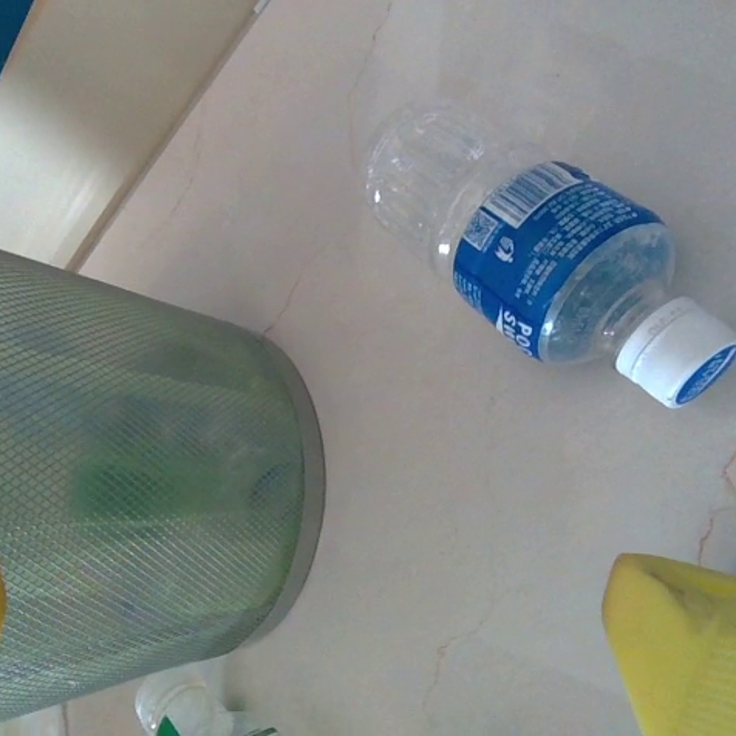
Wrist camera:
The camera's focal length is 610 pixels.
How far in front of the end effector tip, along its axis, is the blue label at (537,226)? I need it in cm. Return JSON. Answer: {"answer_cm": 13.5}
How far in front of the end effector tip, along its axis, is the blue-labelled bottle at (565,263)? I need it in cm. Return JSON. Answer: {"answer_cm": 12.1}
is it lined up with the blue label at (537,226) within 4 cm or not
Return JSON. Answer: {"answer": false}
The gripper must shift which way to line up with the blue-labelled bottle at (565,263), left or right? Return JSON. Answer: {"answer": "right"}
